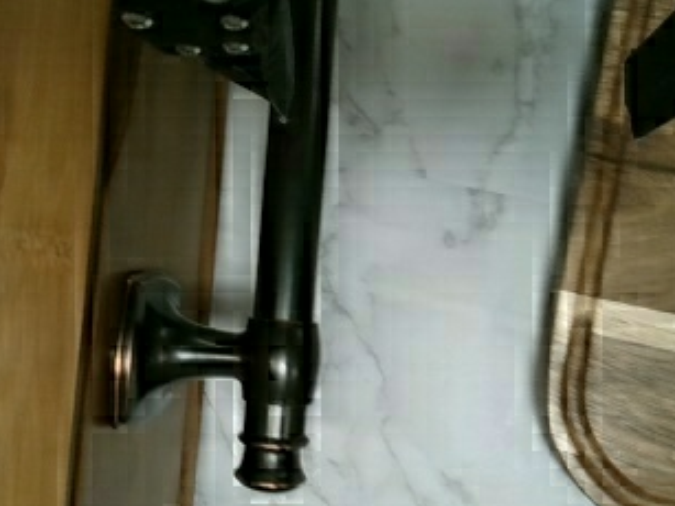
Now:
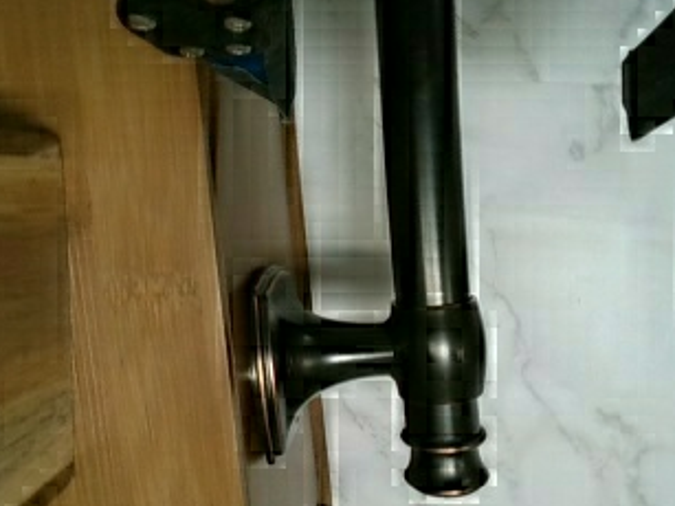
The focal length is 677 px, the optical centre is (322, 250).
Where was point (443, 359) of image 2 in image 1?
[280, 365]
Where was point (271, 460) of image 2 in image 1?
[115, 426]
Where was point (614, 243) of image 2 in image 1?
[472, 323]
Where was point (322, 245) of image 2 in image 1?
[228, 284]
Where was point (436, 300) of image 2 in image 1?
[283, 316]
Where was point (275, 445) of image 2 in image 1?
[121, 412]
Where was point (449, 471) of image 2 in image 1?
[269, 465]
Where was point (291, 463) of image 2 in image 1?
[144, 450]
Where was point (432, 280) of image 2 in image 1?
[282, 300]
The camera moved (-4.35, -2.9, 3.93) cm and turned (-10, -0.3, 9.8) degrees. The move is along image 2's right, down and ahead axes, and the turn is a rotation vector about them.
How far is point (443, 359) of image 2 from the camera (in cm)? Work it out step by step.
Same point in image 1: (280, 365)
Lens distortion: small
Without the rotation = (280, 365) rotated by (10, 0.3, -9.8) degrees = (294, 251)
Disparity in x = 294 - 443 = -149 px
Pixels from centre = 294 - 322 = -28 px
Depth = (focal length * move right - pixels from centre * move ahead) / disparity = (677 * (-4.35) - (-28) * 3.93) / (-149) = (-2944.95 - (-110.04)) / (-149) = -2834.91 / (-149) = 19.0 cm
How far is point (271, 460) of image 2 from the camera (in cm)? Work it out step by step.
Same point in image 1: (115, 426)
Lens distortion: small
Without the rotation = (115, 426) rotated by (10, 0.3, -9.8) degrees = (148, 335)
Disparity in y = 335 - 460 = -125 px
Pixels from centre = 335 - 250 = 85 px
Depth = (focal length * move down - pixels from centre * move ahead) / disparity = (677 * (-2.9) - 85 * 3.93) / (-125) = (-1963.3 - 334.05) / (-125) = -2297.35 / (-125) = 18.4 cm
